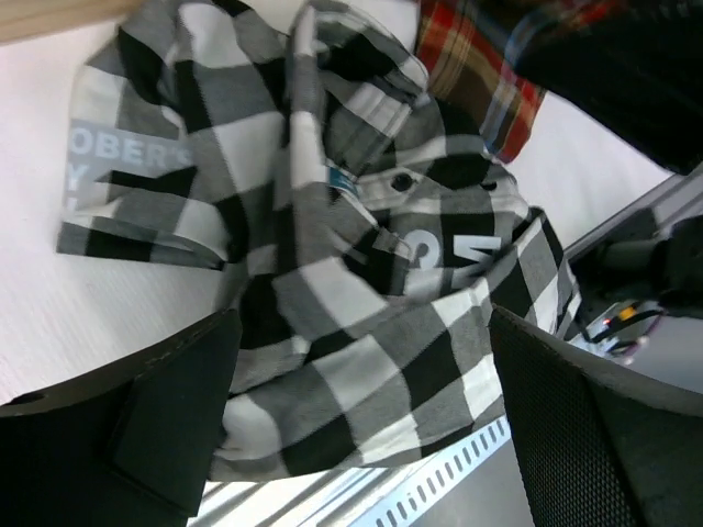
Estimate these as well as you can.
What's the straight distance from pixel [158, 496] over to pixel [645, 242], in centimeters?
45.6 cm.
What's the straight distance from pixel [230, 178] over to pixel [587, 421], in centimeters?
21.3 cm.
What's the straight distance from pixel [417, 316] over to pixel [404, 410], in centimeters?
5.6 cm.
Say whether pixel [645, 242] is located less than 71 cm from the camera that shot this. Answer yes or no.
Yes.
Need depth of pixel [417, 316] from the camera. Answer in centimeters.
25.4 cm.
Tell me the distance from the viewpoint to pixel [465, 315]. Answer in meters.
0.264 m.
